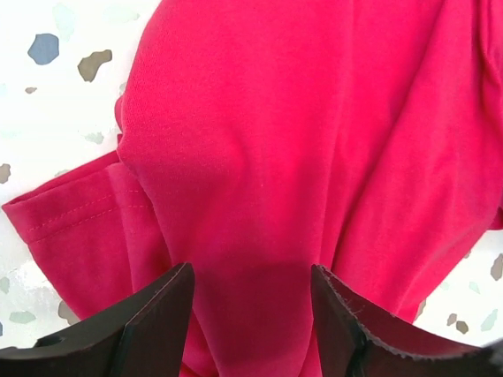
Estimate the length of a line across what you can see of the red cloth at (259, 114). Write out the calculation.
True size ≈ 21.9 cm
Endpoints: (151, 18), (442, 279)
Apparent size = √((442 - 151)² + (279 - 18)²) = 391 px
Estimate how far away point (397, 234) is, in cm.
19.6
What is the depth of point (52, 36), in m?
0.163
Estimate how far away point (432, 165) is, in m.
0.196
